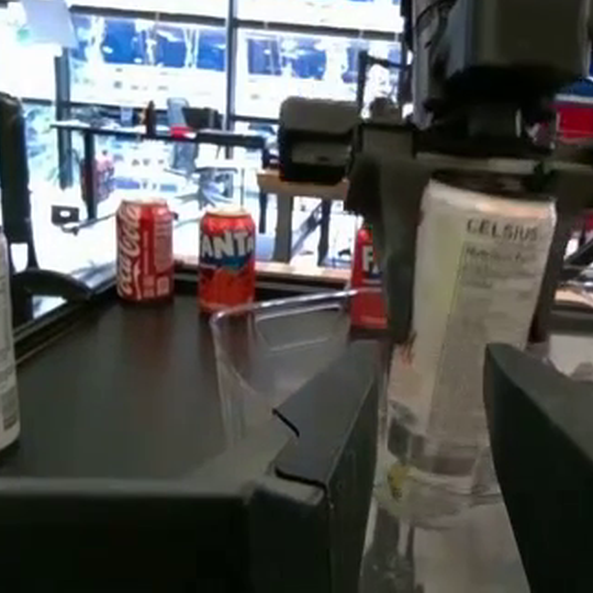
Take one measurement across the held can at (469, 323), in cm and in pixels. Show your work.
True span: about 10.9 cm
Opposite edges: (449, 443), (491, 195)
Apparent span = sqrt((491 - 449)^2 + (443 - 195)^2) = 252 px
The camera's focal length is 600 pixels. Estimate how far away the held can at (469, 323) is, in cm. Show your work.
Distance = focal length * true span / apparent span = 600 * 10.9 / 252 = 26.0 cm
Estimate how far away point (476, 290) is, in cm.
24.0
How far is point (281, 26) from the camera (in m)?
4.438
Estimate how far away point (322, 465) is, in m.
0.063
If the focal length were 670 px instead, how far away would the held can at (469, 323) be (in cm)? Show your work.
Distance = focal length * true span / apparent span = 670 * 10.9 / 252 = 29.0 cm
